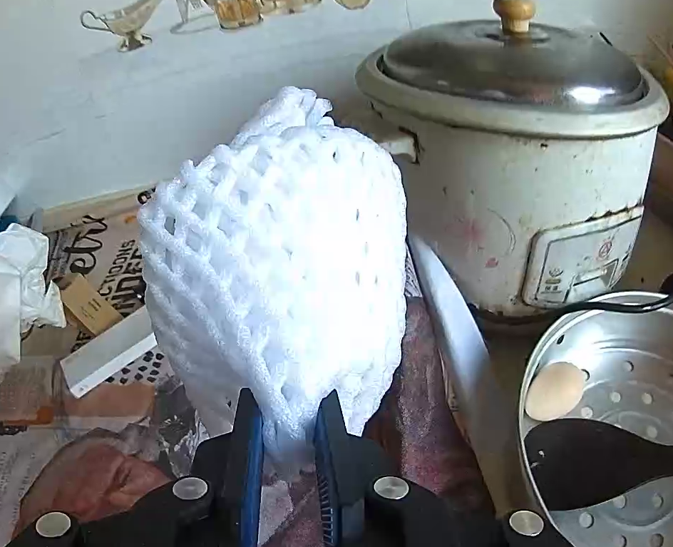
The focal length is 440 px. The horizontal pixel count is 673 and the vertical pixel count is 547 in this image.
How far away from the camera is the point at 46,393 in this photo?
373 mm

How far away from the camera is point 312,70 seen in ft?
1.602

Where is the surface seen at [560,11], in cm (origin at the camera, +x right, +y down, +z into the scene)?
(27.8, -31.4, 41.0)

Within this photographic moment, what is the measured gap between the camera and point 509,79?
23.4 cm

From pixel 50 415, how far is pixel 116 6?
481 mm

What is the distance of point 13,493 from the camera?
0.929ft

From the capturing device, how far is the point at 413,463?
0.250m

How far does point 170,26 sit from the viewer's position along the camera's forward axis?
445 mm

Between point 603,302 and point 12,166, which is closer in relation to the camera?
point 603,302

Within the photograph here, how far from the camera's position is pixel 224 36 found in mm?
458

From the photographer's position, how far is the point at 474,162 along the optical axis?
0.822 ft

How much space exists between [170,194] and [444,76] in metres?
0.209

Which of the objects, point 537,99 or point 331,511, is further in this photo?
point 537,99

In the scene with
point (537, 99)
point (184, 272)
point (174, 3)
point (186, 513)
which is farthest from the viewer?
point (174, 3)

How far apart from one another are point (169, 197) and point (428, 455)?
224mm

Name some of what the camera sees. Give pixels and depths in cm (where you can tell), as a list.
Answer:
- white foam net [276, 259]
- steamer insert [658, 438]
- rice cooker [515, 167]: 23.9 cm

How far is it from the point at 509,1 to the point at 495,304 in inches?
8.93

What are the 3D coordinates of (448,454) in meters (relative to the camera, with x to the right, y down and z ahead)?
(0.076, 0.117, 0.266)
